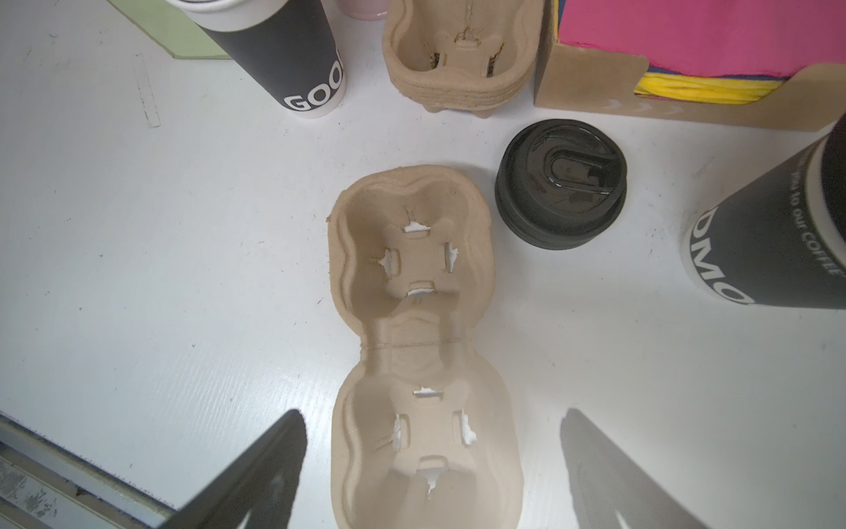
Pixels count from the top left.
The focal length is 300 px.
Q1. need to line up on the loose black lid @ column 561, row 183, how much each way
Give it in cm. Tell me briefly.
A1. Move 8.9 centimeters right and 4.3 centimeters up.

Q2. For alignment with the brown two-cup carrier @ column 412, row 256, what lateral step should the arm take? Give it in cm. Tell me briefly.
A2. My estimate is 1.3 centimeters left.

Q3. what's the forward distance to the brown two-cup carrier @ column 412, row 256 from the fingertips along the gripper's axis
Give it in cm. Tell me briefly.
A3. Estimated 14.7 centimeters.

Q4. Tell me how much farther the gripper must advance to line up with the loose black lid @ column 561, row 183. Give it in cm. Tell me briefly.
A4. 13.8 centimeters.

